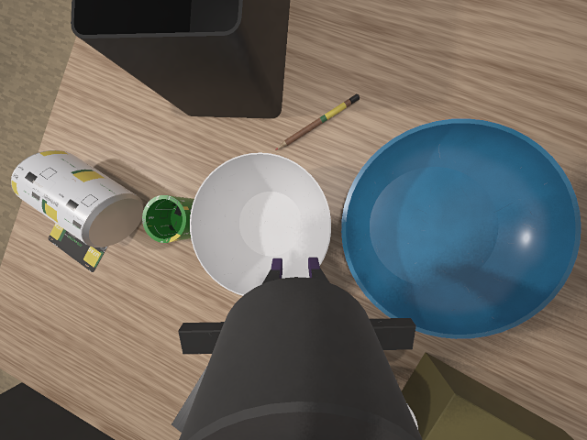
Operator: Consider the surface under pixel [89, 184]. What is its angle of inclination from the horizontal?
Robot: 53 degrees
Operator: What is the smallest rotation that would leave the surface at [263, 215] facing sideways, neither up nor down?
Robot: 90 degrees
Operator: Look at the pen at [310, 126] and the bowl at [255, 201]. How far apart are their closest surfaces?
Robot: 0.041 metres
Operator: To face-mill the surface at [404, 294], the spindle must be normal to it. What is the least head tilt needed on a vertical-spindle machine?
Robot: 42 degrees
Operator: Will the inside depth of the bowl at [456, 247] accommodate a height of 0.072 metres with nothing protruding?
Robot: no
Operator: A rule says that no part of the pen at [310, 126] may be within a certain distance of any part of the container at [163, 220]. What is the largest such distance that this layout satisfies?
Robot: 0.115 metres
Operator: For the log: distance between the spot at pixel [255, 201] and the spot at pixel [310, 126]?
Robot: 0.109 metres
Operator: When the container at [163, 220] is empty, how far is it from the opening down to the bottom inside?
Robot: 0.043 metres
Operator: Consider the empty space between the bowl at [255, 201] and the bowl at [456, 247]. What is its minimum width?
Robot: 0.012 metres
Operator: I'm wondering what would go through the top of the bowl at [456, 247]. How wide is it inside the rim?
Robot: 0.192 metres
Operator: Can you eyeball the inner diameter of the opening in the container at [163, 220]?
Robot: 0.044 metres
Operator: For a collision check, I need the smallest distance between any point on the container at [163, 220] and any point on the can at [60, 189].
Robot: 0.028 metres
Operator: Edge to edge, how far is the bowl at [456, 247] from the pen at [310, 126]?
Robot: 0.074 metres
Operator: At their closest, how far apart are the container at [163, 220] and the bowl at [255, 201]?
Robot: 0.015 metres
